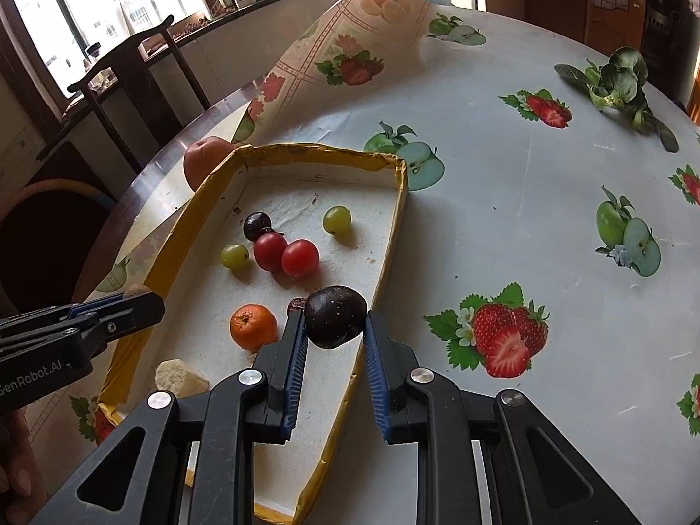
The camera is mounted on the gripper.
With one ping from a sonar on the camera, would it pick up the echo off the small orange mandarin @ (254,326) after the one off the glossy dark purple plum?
yes

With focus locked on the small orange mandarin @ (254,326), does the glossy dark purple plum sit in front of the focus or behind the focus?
in front of the focus

